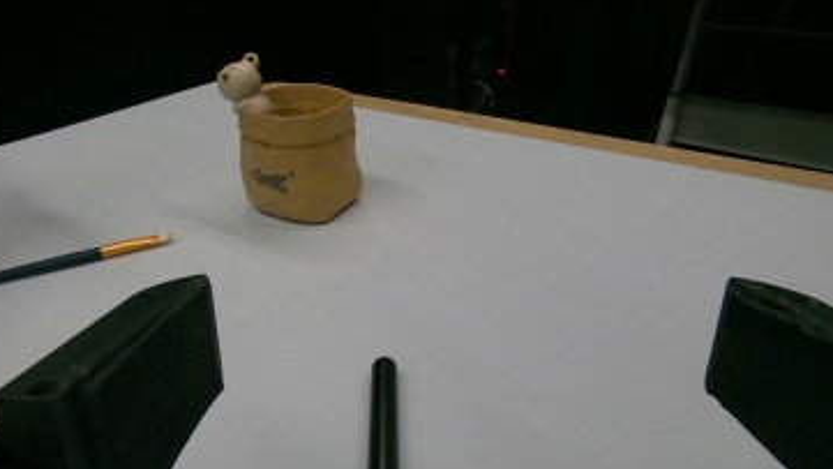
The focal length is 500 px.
Tell me how wide the pot is. Use a full sentence.
Answer:
A grasp on the pot requires a jaw opening of about 7.6 cm.
What's the camera depth reading for the pen? Use a full sentence.
Answer:
The distance between the lens and the pen is 18.6 cm.
Report the depth value at the brush. Use a full sentence.
Answer:
In this image, the depth of the brush is roughly 31.0 cm.
